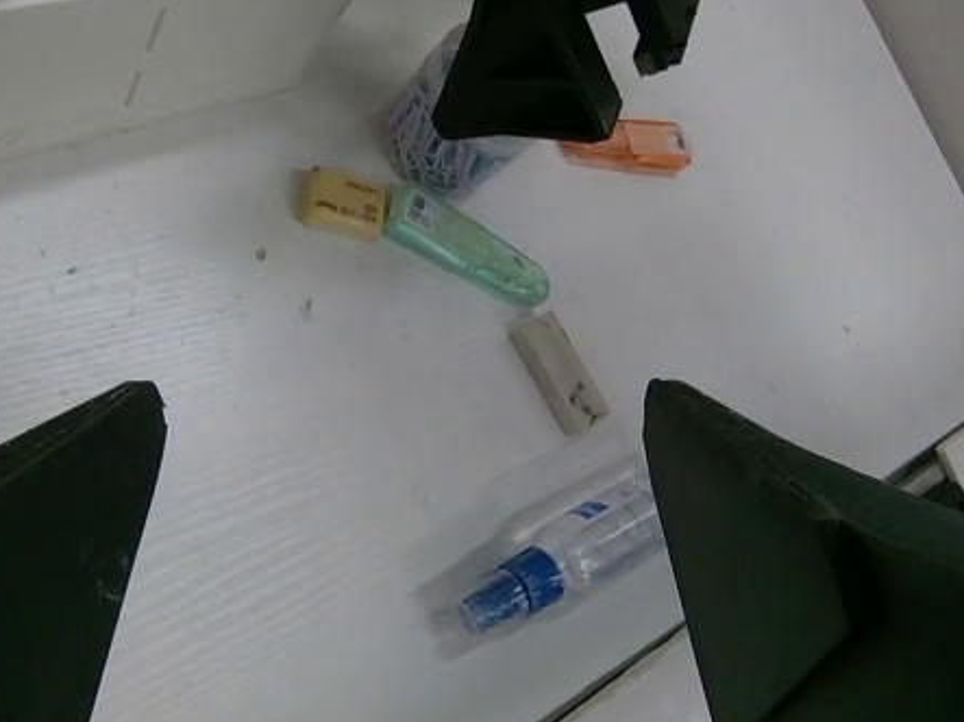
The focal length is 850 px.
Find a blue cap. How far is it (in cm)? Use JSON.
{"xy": [527, 581], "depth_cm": 31.7}
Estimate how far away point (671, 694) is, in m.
0.357
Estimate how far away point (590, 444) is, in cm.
38.5
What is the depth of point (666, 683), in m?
0.358
